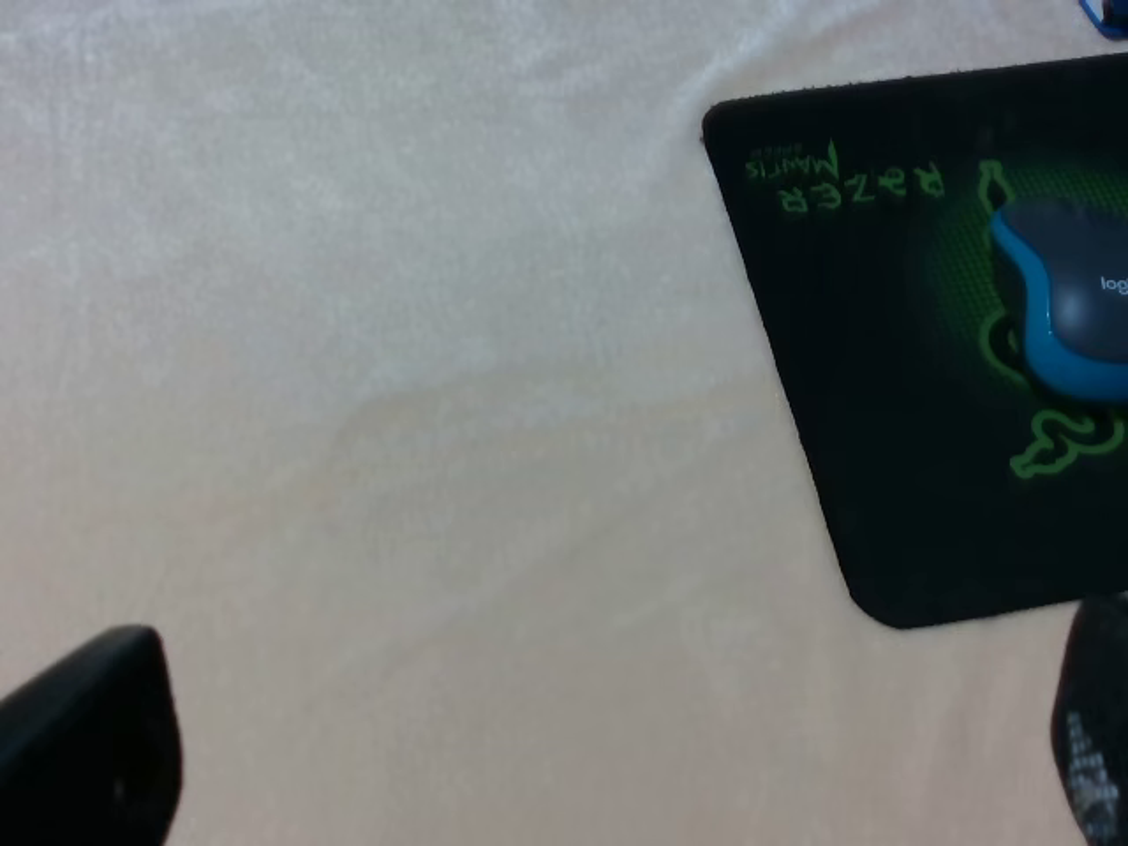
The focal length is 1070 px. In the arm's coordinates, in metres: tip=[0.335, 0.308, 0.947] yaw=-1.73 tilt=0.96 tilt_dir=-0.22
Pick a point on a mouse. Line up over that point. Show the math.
Mouse: at (1060, 259)
Spot straight below the gripper: below the picture
Error right in the picture ≈ 0.191 m
Error up in the picture ≈ 0.219 m
Picture right, in the arm's axes = (cos(yaw), sin(yaw)) = (cos(-1.73), sin(-1.73)) = (-0.159, -0.987)
Picture up, in the arm's axes = (-sin(yaw), cos(yaw)) = (0.987, -0.159)
Move = error right * picture right + error up * picture up = 0.191 * (-0.159, -0.987) + 0.219 * (0.987, -0.159) = (0.186, -0.223) m
Goal = tip + move = (0.335, 0.308) + (0.186, -0.223) = (0.521, 0.085) m
Length of the move = sqrt(0.186^2 + (-0.223)^2) = 0.290 m
Lined up before moving (within 0.02 m)? 0.290 >= 0.02, so no
